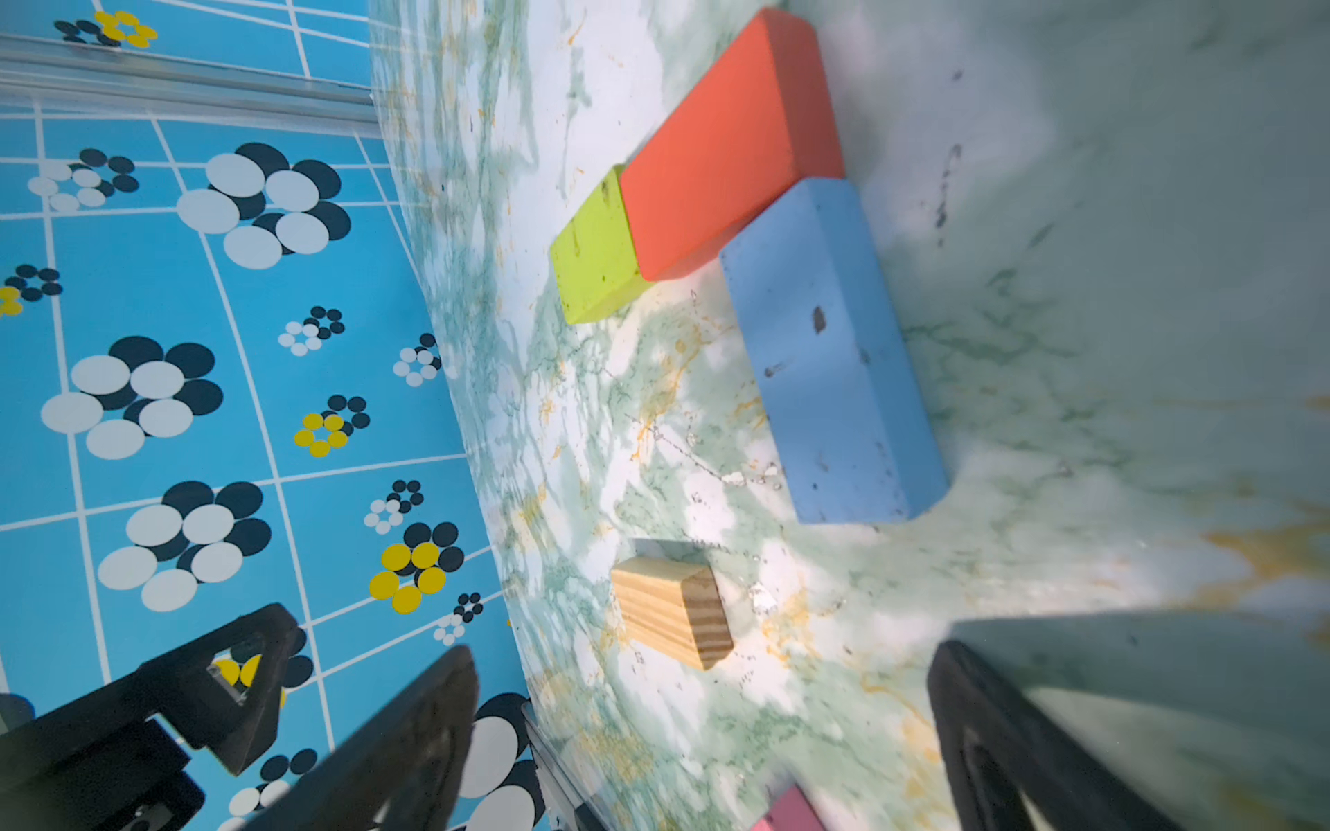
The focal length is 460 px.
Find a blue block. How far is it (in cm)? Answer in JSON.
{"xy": [861, 460], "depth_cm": 8.7}
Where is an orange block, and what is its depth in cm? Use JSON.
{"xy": [750, 136], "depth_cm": 9.2}
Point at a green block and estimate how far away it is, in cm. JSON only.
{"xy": [593, 252], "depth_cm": 15.4}
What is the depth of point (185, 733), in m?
0.221
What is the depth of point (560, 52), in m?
0.177
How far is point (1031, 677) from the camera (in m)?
0.085
